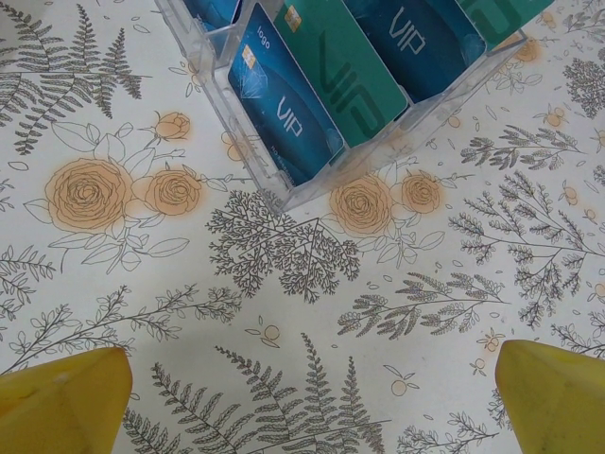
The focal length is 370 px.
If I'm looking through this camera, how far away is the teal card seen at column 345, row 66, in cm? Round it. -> About 17 cm.
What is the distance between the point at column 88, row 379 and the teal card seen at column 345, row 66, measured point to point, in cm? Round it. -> About 16 cm.
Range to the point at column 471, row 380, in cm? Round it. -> About 20 cm.
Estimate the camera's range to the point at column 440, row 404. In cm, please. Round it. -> About 20 cm.
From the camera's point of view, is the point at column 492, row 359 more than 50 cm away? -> No.
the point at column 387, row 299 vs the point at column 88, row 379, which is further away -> The point at column 387, row 299.
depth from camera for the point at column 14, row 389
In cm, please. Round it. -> About 7 cm.
